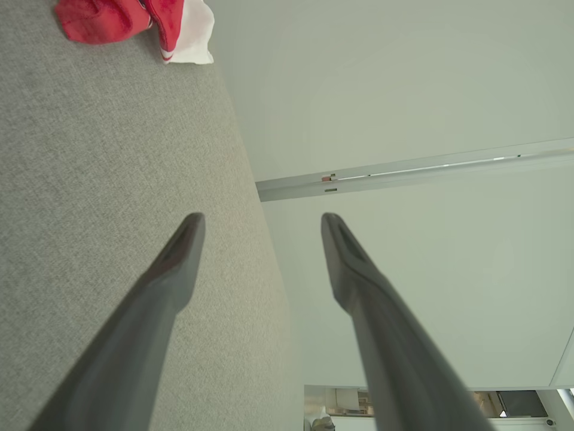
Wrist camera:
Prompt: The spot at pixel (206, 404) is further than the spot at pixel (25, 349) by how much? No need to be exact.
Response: Around 14 centimeters.

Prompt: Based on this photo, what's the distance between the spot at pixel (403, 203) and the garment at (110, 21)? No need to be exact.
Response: Around 82 centimeters.

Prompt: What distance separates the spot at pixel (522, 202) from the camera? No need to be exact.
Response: Around 80 centimeters.

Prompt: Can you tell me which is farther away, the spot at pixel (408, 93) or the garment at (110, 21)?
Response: The spot at pixel (408, 93).

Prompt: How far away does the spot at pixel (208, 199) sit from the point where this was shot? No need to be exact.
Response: Around 29 centimeters.

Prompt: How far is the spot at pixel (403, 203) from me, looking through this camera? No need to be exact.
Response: Around 85 centimeters.

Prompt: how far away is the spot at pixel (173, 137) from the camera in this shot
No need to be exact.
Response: Around 24 centimeters.

